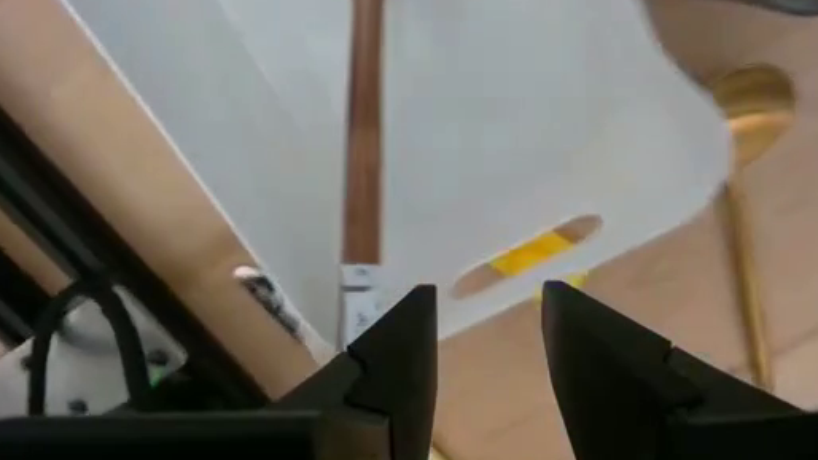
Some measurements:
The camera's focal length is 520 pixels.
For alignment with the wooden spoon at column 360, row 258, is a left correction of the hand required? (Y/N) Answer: Y
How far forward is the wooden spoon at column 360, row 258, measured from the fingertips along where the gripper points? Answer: Around 42mm
